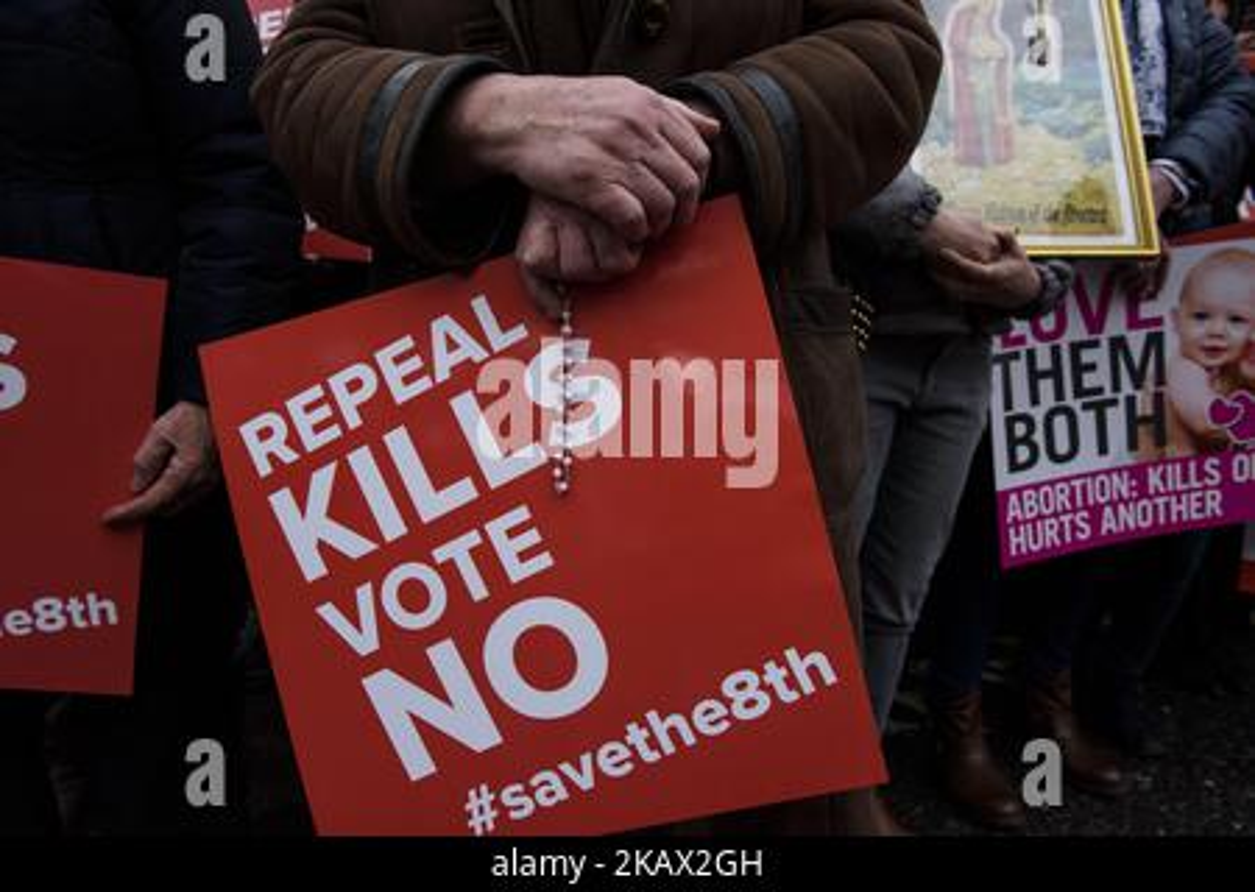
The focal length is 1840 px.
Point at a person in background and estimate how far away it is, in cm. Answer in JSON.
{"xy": [930, 427], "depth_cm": 255.4}
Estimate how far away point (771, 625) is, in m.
1.660
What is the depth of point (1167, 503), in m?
2.846
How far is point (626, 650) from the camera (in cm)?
166.2
